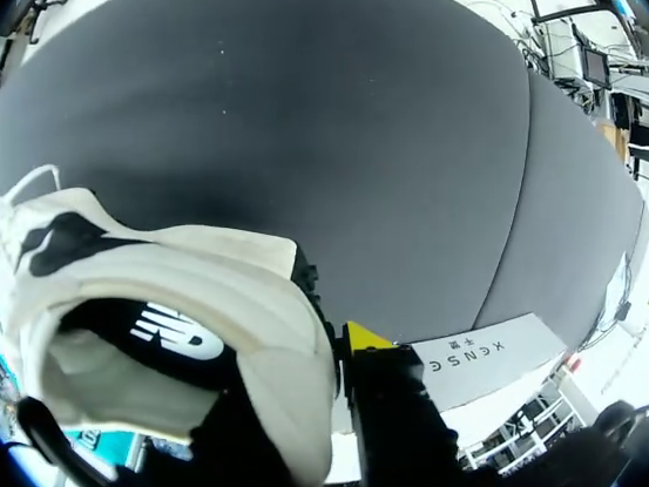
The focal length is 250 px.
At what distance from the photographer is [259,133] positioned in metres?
0.170

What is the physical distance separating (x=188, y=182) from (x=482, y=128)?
0.892ft

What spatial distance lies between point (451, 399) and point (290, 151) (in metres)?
0.282

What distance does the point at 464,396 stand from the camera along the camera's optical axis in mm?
196

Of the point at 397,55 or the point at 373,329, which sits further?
the point at 373,329

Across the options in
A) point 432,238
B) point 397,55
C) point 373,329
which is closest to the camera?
point 397,55

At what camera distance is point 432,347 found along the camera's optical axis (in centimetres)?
26.5

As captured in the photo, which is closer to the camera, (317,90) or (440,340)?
(317,90)

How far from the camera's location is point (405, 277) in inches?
9.23

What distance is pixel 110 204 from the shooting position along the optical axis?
171 millimetres

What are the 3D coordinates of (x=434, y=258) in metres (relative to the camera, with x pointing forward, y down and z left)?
(0.231, 0.016, -0.111)

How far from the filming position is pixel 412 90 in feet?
0.548

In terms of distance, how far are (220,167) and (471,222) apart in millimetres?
239

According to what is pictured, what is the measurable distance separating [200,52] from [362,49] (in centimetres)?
13.2

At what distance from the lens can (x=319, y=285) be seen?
0.226m

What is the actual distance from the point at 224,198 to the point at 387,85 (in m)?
0.161

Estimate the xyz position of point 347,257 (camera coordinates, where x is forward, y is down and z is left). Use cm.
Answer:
(21.8, 1.2, -2.1)

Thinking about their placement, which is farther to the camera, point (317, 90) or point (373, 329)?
point (373, 329)

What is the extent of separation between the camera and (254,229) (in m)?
0.198

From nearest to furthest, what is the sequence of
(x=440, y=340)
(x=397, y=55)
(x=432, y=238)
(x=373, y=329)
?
1. (x=397, y=55)
2. (x=432, y=238)
3. (x=373, y=329)
4. (x=440, y=340)

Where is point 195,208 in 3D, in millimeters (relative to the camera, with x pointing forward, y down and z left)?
(185, -29, 108)

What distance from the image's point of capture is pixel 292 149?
0.178 meters

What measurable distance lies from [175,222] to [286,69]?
0.513 feet
